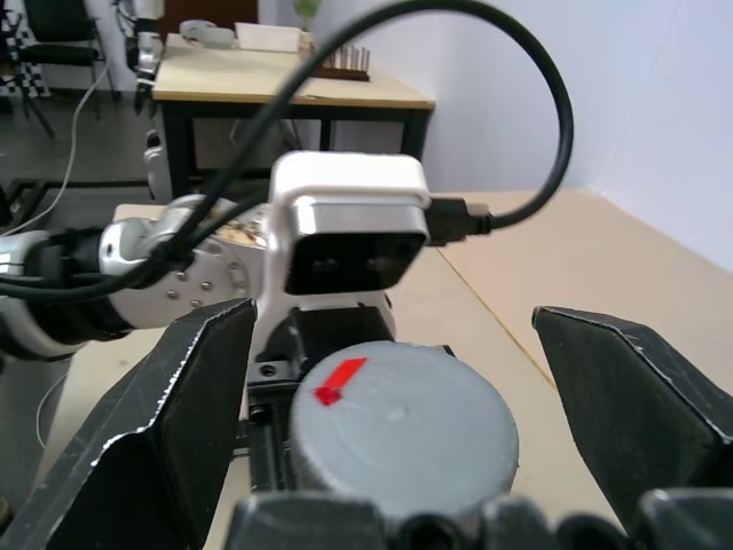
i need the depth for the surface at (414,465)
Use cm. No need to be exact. ~8 cm
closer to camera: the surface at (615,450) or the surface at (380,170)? The surface at (615,450)
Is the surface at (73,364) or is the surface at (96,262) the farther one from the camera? The surface at (73,364)
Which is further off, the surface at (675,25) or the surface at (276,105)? The surface at (675,25)
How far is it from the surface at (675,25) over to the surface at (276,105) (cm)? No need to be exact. ~80 cm
